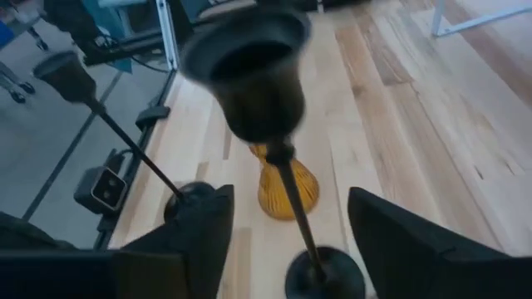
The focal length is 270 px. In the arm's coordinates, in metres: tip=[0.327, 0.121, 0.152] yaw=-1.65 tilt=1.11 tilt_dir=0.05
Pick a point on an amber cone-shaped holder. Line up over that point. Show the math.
Amber cone-shaped holder: at (274, 202)
Spot straight below the gripper: (292, 196)
Error right in the image ≈ -0.040 m
Error up in the image ≈ 0.089 m (measured parallel to the ground, though from here the point appears below the landing spot)
Image right, in the arm's axes = (cos(yaw), sin(yaw)) = (cos(-1.65), sin(-1.65)) = (-0.079, -0.997)
Image up, in the arm's axes = (-sin(yaw), cos(yaw)) = (0.997, -0.079)
Move = error right × image right + error up × image up = -0.040 × (-0.079, -0.997) + 0.089 × (0.997, -0.079) = (0.092, 0.033) m
Target = tip + move = (0.327, 0.121) + (0.092, 0.033) = (0.419, 0.154) m
Length of the move = √(0.092² + 0.033²) = 0.098 m
Lined up before the move (within 0.02 m)? 0.098 ≥ 0.02, so no
